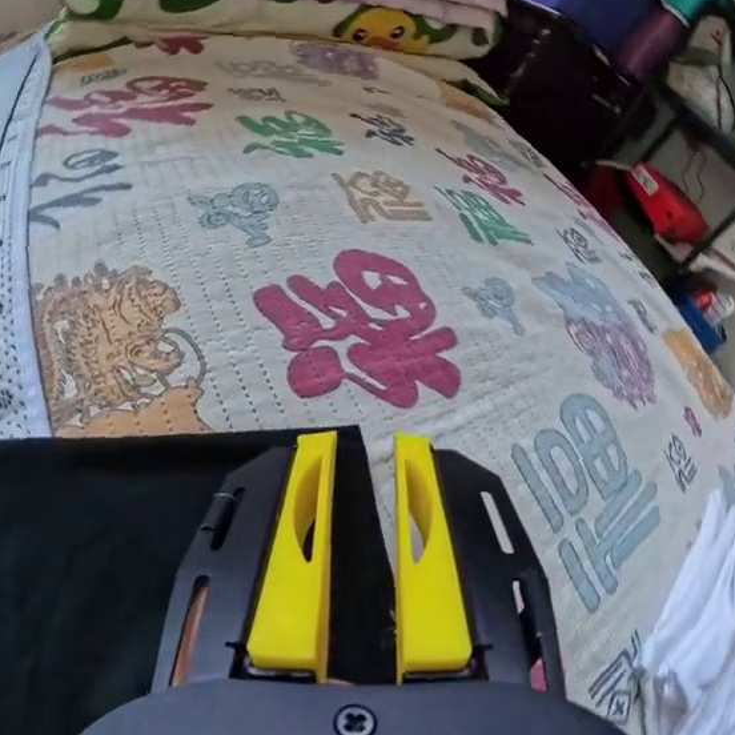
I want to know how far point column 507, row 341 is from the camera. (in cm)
Looks like 33.0 centimetres.
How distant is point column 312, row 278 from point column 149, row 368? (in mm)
Roughly 136 millimetres.
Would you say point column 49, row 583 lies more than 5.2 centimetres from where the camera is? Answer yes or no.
yes
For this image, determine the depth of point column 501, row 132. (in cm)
It's 77.9 centimetres away.
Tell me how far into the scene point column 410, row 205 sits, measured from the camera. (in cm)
I'd estimate 39.2 centimetres.
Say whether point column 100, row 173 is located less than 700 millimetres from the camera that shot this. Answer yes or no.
yes
